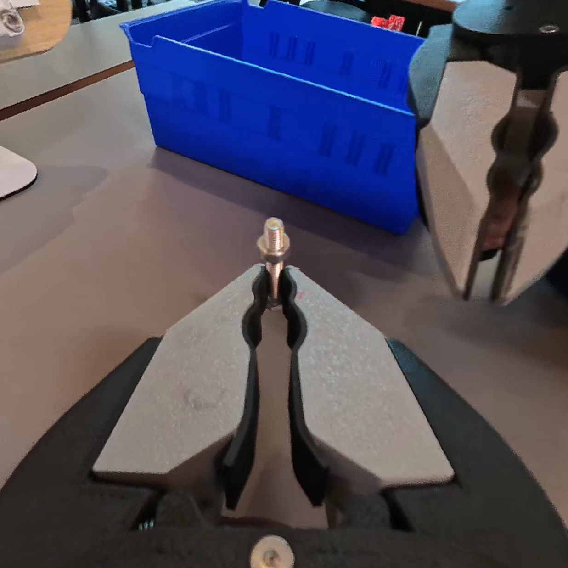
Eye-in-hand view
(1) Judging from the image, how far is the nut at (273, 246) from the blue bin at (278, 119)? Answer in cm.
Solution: about 21.9 cm
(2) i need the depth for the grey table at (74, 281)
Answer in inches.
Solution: about 9.8 in
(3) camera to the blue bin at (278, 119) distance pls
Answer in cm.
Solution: about 30.5 cm
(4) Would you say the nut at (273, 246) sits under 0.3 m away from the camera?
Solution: yes
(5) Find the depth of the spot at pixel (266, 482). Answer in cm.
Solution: about 17.8 cm
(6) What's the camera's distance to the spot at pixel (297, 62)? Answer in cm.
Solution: about 46.3 cm
